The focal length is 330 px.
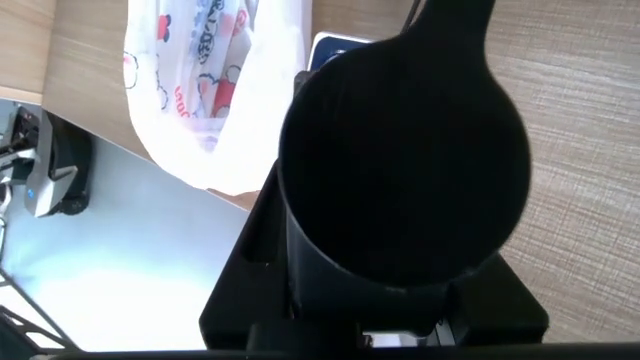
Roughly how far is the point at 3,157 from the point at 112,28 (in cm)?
168.5

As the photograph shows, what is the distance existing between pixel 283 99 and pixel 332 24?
4.45 inches

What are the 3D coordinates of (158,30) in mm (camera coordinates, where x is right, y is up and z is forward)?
(-189, 170, 376)

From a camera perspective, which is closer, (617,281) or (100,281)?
(617,281)

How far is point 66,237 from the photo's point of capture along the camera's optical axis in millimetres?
1853

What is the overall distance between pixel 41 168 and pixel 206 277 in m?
1.029

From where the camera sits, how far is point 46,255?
1.978m

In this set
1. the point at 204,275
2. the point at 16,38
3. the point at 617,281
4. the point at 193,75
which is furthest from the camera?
the point at 204,275

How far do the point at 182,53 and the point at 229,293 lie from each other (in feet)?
1.262

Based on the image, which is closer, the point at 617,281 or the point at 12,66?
the point at 617,281

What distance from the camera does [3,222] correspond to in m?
2.171

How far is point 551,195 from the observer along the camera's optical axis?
0.784 ft

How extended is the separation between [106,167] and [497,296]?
1.929m

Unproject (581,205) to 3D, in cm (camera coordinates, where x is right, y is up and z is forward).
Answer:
(18.6, -2.0, 23.1)

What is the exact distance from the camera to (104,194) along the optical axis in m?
1.654

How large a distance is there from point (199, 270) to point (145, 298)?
0.413 metres

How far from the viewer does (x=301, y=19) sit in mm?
268

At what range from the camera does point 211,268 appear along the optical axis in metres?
1.310

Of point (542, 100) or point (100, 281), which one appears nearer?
point (542, 100)

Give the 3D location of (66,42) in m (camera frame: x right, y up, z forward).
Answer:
(-0.440, 0.232, 0.557)

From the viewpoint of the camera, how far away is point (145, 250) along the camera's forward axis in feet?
4.944

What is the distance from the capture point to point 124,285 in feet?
5.231

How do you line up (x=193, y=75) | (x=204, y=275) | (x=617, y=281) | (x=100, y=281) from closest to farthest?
1. (x=617, y=281)
2. (x=193, y=75)
3. (x=204, y=275)
4. (x=100, y=281)
